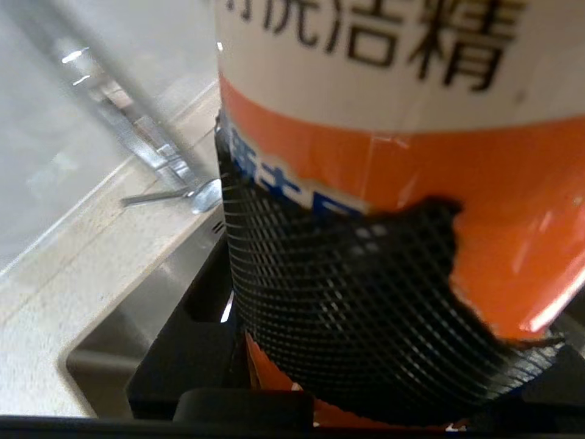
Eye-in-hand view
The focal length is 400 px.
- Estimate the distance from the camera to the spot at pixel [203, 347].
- 8.5 cm.
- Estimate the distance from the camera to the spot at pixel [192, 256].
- 52.1 cm.
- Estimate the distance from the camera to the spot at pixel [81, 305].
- 48.1 cm.
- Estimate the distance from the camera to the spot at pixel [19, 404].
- 43.7 cm.
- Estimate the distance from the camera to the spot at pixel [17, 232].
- 44.7 cm.
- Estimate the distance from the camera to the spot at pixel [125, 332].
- 50.6 cm.
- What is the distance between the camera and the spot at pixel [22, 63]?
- 35.8 cm.
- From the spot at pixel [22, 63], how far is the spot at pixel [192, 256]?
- 26.9 cm.
